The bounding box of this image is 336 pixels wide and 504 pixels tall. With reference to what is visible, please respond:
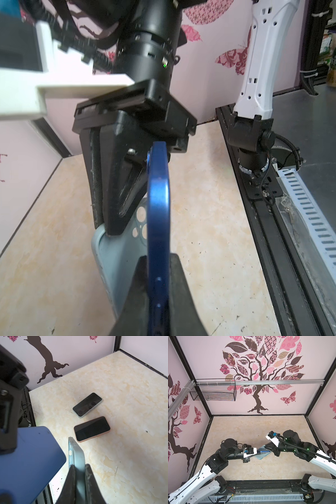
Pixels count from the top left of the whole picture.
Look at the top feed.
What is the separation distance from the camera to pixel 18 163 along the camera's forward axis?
2.265 ft

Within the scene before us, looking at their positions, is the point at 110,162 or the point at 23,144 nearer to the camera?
the point at 110,162

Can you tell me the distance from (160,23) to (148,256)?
172mm

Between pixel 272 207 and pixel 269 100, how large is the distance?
0.682 ft

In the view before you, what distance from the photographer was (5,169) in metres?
0.643

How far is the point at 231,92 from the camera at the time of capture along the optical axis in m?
0.701

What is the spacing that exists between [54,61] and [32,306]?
53.2cm

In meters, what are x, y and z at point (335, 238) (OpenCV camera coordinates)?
(0.288, 0.114, 0.350)

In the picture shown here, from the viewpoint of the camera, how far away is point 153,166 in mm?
75

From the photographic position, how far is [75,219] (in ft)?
1.835

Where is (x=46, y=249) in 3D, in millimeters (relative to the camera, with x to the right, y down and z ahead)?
(-341, 213, 514)

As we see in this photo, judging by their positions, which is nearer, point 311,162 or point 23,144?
point 311,162

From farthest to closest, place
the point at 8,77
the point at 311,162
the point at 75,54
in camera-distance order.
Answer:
1. the point at 311,162
2. the point at 75,54
3. the point at 8,77

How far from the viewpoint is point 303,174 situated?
17.61 inches

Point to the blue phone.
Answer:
(158, 204)

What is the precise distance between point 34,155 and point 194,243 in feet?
2.449

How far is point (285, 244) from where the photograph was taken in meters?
0.369

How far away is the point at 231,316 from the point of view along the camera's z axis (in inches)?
12.60
